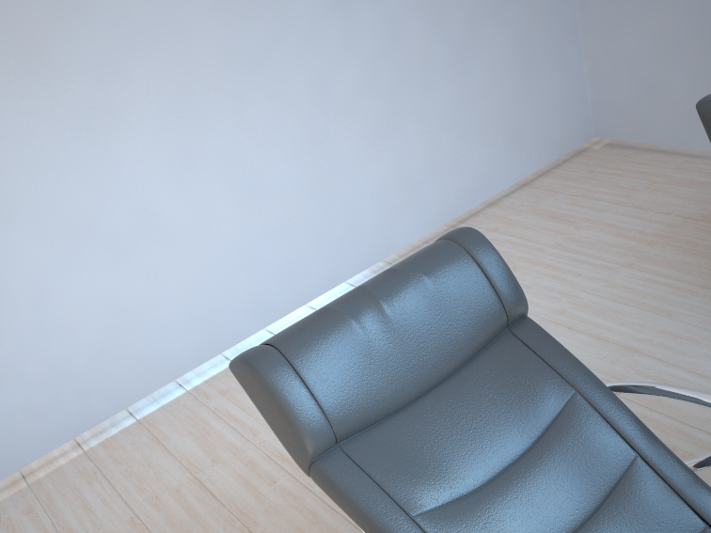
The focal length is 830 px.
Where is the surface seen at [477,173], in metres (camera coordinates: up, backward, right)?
(0.50, -4.53, 0.66)

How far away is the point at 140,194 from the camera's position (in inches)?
136

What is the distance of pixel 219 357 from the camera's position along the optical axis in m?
3.84

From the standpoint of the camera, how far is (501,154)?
461 cm

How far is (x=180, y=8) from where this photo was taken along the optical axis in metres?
3.37

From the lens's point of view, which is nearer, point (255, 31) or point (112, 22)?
point (112, 22)

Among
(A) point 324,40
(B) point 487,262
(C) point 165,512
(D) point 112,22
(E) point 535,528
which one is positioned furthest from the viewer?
(A) point 324,40

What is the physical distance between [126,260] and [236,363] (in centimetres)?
170

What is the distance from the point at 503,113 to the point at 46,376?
2694 millimetres

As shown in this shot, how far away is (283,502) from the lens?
2882 millimetres

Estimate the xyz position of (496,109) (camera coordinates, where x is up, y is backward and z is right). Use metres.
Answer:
(0.84, -4.51, 0.76)

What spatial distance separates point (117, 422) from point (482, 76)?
2.52 m

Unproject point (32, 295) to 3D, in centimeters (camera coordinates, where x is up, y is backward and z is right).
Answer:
(-12, -327, -128)

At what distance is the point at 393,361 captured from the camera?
199 centimetres

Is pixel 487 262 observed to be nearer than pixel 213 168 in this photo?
Yes

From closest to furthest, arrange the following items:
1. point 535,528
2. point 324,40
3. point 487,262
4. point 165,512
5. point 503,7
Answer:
point 535,528 → point 487,262 → point 165,512 → point 324,40 → point 503,7

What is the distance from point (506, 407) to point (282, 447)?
1363 millimetres

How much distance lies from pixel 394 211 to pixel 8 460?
83.7 inches

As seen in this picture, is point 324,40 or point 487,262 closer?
point 487,262

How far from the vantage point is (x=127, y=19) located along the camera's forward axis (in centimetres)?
325

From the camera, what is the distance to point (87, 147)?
3273mm

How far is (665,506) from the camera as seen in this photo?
1861 millimetres

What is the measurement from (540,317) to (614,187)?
1.27m
